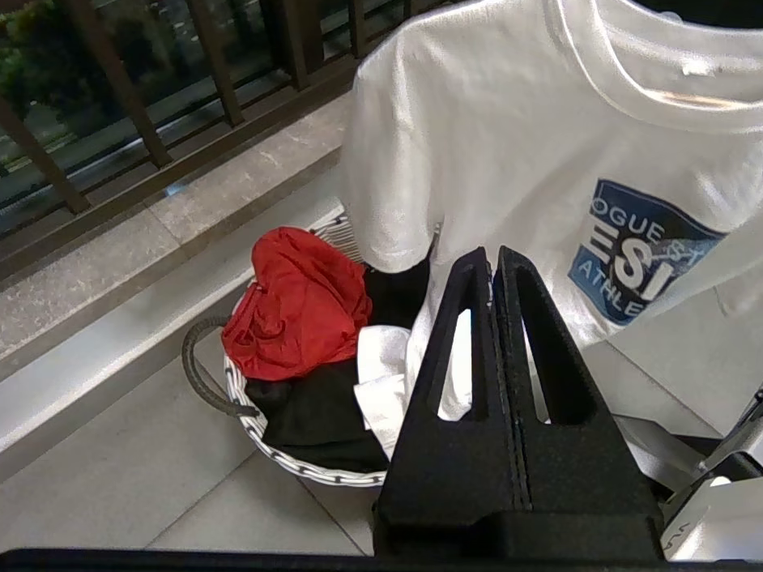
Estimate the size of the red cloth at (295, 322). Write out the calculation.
Actual span ≈ 19.0 cm
Opposite edges: (275, 380), (325, 242)
Apparent span = √((325 - 275)² + (380 - 242)²) = 147 px
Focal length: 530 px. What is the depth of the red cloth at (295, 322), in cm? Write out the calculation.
Depth = focal length · actual span / apparent span = 530 · 19.0 / 147 = 68.5 cm
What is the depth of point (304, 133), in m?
1.018
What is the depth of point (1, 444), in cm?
90.0
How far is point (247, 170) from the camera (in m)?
0.960
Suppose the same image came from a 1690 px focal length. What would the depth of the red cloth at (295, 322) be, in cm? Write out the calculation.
Depth = focal length · actual span / apparent span = 1690 · 19.0 / 147 = 218.4 cm
